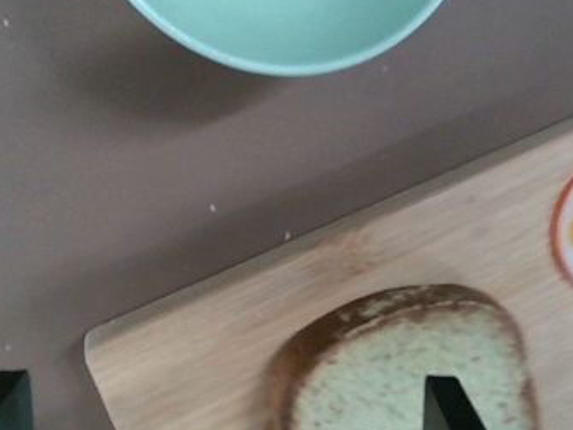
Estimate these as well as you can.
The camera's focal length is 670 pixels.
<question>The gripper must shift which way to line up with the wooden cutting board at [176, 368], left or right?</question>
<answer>Left</answer>
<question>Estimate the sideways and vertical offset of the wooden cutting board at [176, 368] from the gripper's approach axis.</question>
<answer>2.4cm to the left / 2.6cm down</answer>
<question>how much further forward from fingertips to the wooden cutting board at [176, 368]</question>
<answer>Around 6.9cm</answer>
